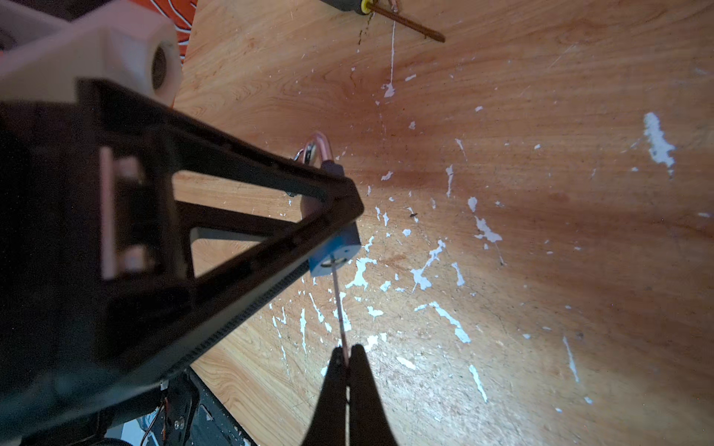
**which is nearer, the spot at pixel [356, 236] or the spot at pixel [608, 274]**
The spot at pixel [356, 236]

**Does the spot at pixel [431, 361] lie farther from the camera than the spot at pixel [162, 210]? True or false?**
True

**how far away is the spot at pixel [428, 57] from the camera in this shot**
213 millimeters

**Tell me if the spot at pixel [379, 42] is nearer to the camera than 500 millimeters. True or false?**
True

**What's the z-distance of the spot at pixel [590, 69] from the camera?**
150 millimeters

